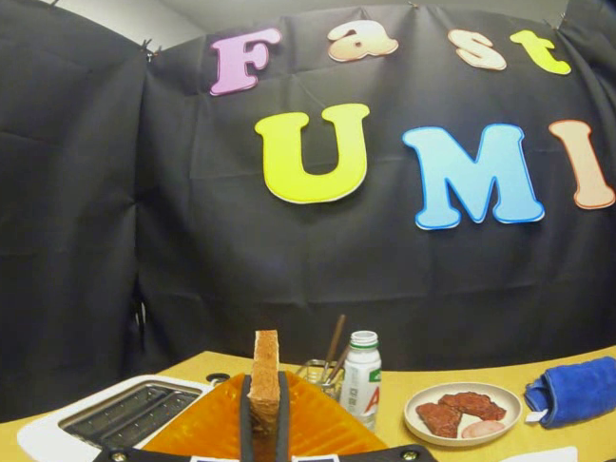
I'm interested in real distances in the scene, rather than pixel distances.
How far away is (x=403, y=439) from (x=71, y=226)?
936mm

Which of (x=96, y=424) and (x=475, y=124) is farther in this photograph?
(x=475, y=124)

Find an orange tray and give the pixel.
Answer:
(330, 431)

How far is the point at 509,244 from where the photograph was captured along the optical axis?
2.018ft

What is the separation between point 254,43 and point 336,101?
438mm

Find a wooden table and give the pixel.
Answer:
[613,438]

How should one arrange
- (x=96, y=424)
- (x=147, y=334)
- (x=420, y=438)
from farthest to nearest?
(x=147, y=334) > (x=420, y=438) > (x=96, y=424)

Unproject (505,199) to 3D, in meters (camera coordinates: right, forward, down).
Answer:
(0.481, 0.622, -0.093)

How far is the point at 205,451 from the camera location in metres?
0.065

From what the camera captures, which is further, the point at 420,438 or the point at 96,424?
the point at 420,438

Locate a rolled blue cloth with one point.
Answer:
(579,392)

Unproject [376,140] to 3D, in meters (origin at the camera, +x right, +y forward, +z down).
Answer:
(0.178, 0.730, -0.262)

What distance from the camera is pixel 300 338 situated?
71.7 cm

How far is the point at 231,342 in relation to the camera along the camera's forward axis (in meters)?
0.764

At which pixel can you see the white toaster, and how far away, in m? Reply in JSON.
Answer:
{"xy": [107, 421], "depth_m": 0.184}

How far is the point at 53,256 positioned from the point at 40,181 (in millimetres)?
236

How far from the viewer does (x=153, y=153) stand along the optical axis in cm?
86.3

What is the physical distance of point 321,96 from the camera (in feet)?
2.578

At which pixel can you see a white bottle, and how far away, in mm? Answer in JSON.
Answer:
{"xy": [361, 379], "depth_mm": 362}

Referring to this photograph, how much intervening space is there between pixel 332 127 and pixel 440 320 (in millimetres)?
611

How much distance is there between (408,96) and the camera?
0.713 metres

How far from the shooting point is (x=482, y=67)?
658mm
